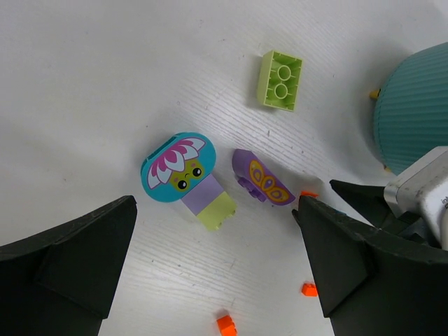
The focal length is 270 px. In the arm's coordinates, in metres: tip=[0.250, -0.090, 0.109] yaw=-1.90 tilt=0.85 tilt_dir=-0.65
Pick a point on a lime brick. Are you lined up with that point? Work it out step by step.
Lime brick: at (282, 80)
Spot straight below the gripper: (188, 184)
Error right in the picture ~ 0.087 m
Error up in the picture ~ 0.087 m
Picture right, in the arm's axes = (cos(yaw), sin(yaw)) = (cos(-1.90), sin(-1.90)) = (-0.323, -0.946)
Picture up, in the arm's axes = (-sin(yaw), cos(yaw)) = (0.946, -0.323)
Move = error right * picture right + error up * picture up = 0.087 * (-0.323, -0.946) + 0.087 * (0.946, -0.323) = (0.054, -0.110) m
New position = tip + move = (0.250, -0.090) + (0.054, -0.110) = (0.304, -0.200) m
Distance to move = sqrt(0.054**2 + (-0.110)**2) = 0.123 m
Lined up (within 0.02 m)? 0.123 >= 0.02, so no
